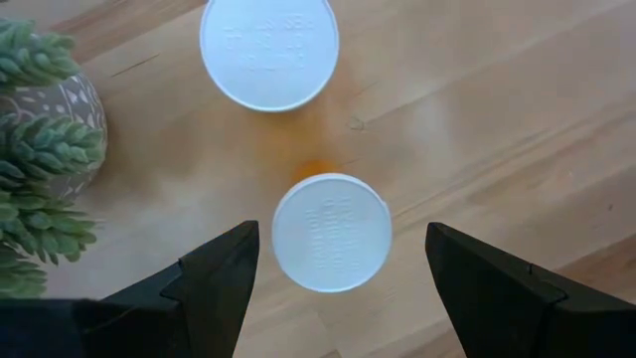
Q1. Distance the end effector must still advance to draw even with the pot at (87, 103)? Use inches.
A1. ~1.7 in.

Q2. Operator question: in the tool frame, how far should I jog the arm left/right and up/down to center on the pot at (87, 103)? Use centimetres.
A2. Left 10.9 cm / up 4.0 cm.

